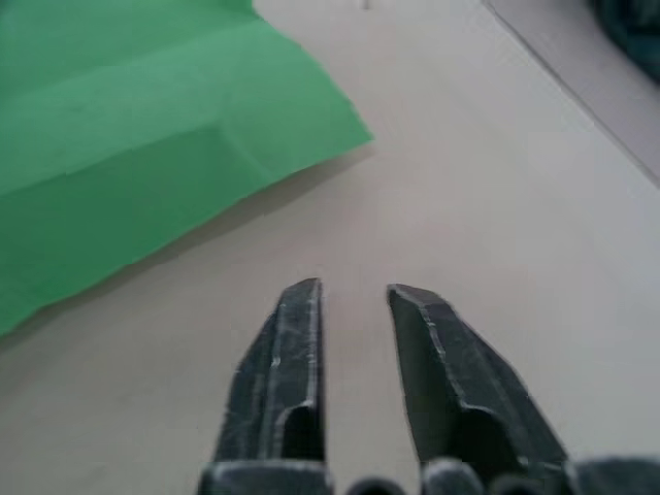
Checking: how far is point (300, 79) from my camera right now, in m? It's 0.151 metres away.
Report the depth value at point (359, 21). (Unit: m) Roughly 0.188 metres.
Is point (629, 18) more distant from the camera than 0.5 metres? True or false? false
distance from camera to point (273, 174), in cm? It's 13.4 centimetres away.
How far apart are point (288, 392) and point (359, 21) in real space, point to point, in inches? roughly 7.1 inches
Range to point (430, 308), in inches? About 3.1 inches from the camera.
